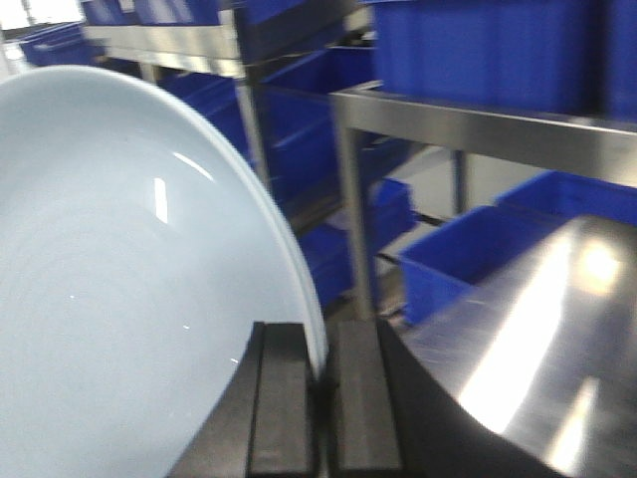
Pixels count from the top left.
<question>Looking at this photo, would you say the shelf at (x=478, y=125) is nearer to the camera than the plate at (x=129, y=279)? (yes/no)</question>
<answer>no</answer>
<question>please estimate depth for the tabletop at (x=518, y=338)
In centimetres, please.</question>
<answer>42.2</answer>
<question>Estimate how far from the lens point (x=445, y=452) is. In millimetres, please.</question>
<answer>68</answer>
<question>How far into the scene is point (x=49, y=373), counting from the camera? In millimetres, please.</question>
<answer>167</answer>
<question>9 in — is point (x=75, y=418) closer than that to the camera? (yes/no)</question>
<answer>yes</answer>
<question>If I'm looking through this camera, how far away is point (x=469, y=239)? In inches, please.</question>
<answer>53.7</answer>
